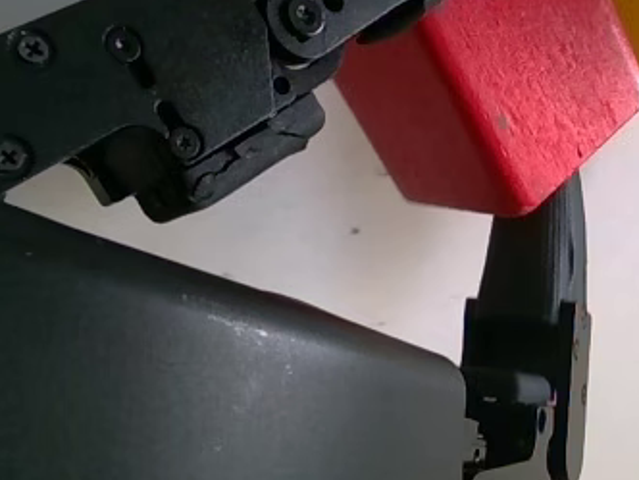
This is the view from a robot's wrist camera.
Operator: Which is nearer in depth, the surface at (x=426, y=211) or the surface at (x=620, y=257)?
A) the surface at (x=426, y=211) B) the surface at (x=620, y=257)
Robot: A)
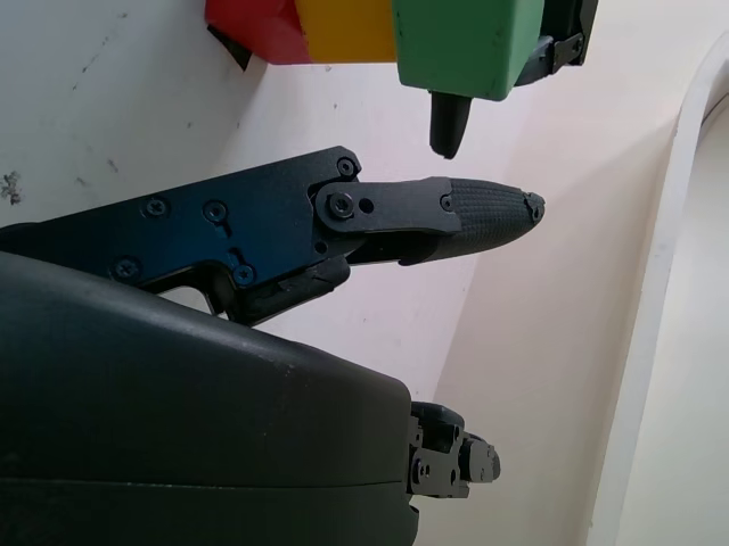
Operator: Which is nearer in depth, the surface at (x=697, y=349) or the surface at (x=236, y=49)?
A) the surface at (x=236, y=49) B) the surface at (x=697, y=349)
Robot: A)
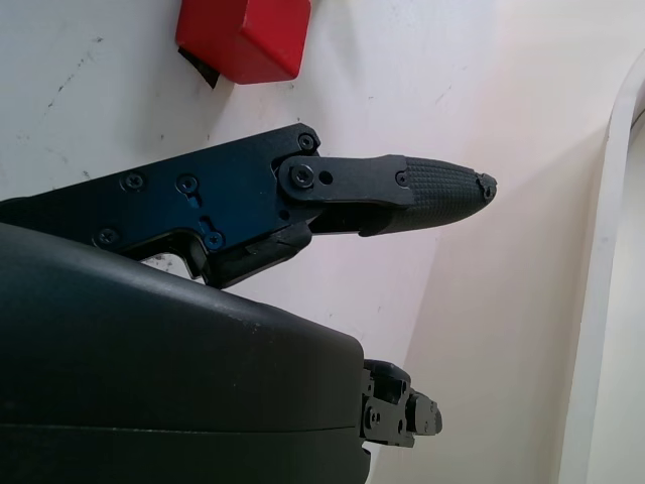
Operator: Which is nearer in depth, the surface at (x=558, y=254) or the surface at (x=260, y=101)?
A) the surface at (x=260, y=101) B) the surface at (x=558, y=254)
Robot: A)
